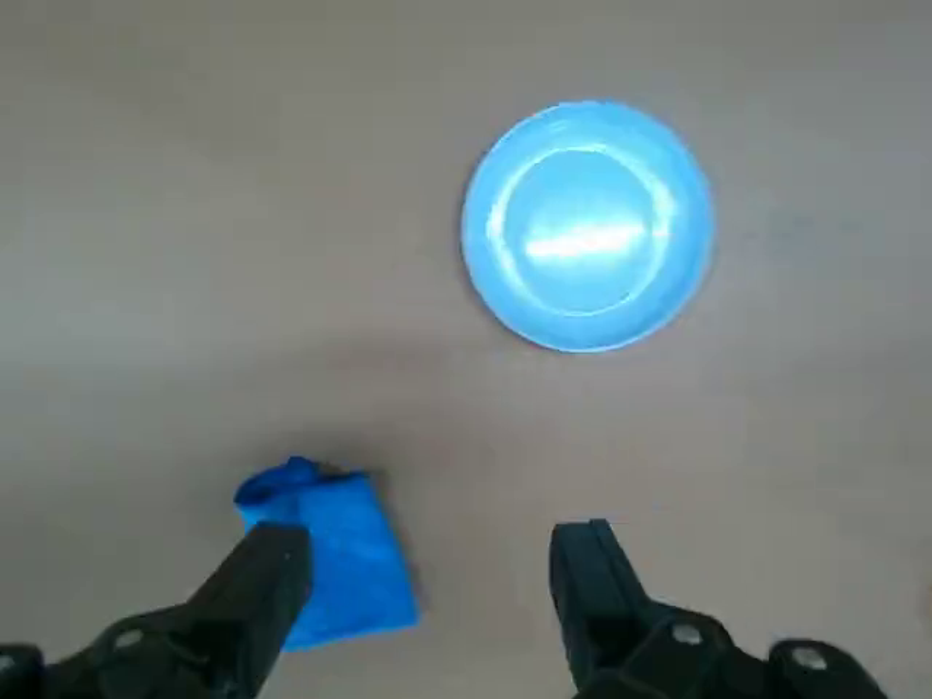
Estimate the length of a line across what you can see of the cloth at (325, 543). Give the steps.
True span ≈ 16.6 cm
Edges: (298, 457), (356, 637)
Apparent span = √((356 - 298)² + (637 - 457)²) = 189 px
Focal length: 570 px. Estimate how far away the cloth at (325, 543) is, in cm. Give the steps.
Distance = focal length × true span / apparent span = 570 × 16.6 / 189 = 50.1 cm
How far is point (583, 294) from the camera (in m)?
0.473
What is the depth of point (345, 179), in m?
0.472
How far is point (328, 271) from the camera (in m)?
0.479
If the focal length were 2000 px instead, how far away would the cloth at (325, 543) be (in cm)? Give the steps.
Distance = focal length × true span / apparent span = 2000 × 16.6 / 189 = 175.7 cm
